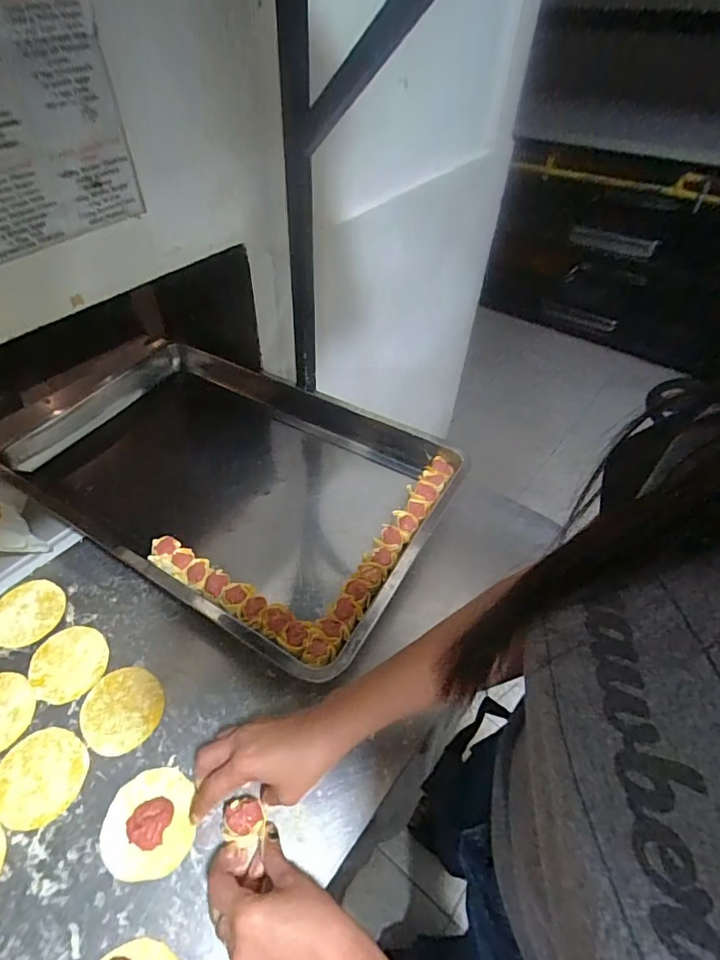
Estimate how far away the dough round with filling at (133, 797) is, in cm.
43.2
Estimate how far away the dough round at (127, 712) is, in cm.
50.8
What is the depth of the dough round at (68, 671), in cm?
54.0
